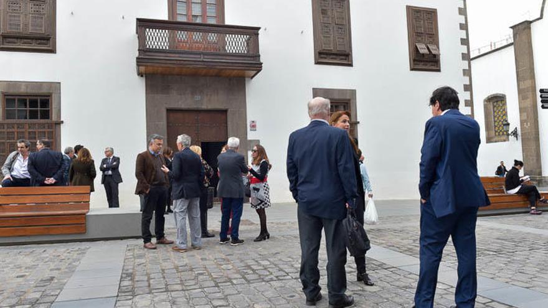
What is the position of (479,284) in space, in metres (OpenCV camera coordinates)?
(2.15, 1.37, 4.51)

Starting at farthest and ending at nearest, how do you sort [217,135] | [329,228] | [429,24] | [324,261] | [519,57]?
[519,57] > [429,24] > [217,135] > [324,261] > [329,228]

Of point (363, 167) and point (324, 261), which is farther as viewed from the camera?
point (363, 167)

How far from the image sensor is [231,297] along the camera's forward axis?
419 centimetres

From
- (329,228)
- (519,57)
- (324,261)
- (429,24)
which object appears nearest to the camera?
(329,228)

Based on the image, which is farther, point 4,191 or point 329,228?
point 4,191

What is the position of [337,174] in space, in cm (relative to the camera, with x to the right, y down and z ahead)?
(57, 18, 384)

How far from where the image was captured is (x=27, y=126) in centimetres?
1252

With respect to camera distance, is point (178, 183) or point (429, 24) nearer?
point (178, 183)

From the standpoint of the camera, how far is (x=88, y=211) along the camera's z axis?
25.5 ft

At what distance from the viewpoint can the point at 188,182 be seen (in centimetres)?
667

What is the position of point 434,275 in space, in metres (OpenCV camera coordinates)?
(1.29, 0.98, 3.47)

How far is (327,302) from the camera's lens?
4000mm

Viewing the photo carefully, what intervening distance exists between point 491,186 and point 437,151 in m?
8.91

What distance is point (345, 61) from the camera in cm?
1560

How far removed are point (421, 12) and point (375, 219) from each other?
12624 mm

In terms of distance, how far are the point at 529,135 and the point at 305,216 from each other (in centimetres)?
2444

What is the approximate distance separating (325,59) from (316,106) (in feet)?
38.4

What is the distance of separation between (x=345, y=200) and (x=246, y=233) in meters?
4.73

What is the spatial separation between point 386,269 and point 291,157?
2.13 m

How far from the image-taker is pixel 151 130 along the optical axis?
1334 centimetres

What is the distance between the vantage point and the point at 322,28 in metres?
15.4

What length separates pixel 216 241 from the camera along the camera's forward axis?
7.43 meters
